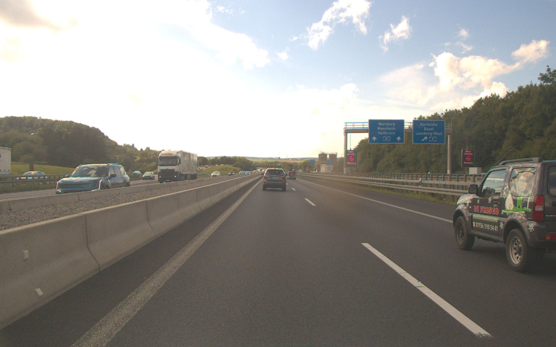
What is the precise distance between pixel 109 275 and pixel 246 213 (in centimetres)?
1034

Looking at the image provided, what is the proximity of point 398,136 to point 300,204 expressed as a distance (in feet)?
178

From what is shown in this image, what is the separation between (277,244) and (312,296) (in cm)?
404

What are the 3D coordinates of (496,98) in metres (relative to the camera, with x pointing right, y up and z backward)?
(34.54, 11.31, -75.77)

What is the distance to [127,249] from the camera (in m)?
8.43

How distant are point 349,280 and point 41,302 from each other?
3.91 metres

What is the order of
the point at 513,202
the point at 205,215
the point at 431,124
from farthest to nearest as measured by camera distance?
the point at 431,124
the point at 205,215
the point at 513,202

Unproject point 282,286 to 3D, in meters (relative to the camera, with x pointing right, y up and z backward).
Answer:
(0.06, -1.44, -6.41)

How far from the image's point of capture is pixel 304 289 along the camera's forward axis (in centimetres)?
633

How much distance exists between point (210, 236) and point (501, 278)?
6.36m

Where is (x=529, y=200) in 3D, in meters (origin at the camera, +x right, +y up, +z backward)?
(3.94, -0.40, -7.49)

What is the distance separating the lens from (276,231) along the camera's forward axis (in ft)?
39.9

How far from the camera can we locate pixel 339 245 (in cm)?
1014

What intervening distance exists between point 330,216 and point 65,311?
12.3 metres

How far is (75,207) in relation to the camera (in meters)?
10.9

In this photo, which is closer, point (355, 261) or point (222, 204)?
point (355, 261)

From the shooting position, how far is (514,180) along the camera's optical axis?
813 cm

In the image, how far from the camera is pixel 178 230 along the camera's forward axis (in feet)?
39.6

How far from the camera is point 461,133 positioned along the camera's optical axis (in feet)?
245

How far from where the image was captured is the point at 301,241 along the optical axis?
1056cm

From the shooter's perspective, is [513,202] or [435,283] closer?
[435,283]

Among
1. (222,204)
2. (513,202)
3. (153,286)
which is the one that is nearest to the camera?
(153,286)
